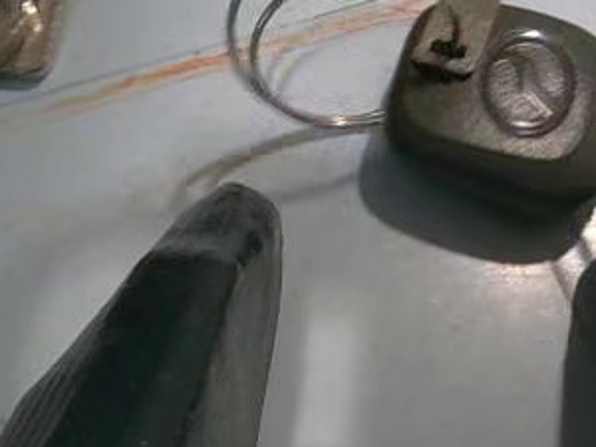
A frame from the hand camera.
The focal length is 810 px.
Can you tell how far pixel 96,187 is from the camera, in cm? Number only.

11.7

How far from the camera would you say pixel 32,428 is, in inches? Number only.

2.6

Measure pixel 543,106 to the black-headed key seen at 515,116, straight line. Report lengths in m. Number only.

0.004

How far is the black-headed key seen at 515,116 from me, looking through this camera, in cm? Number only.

9.9

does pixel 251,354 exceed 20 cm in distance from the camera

No

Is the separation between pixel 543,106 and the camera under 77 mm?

No

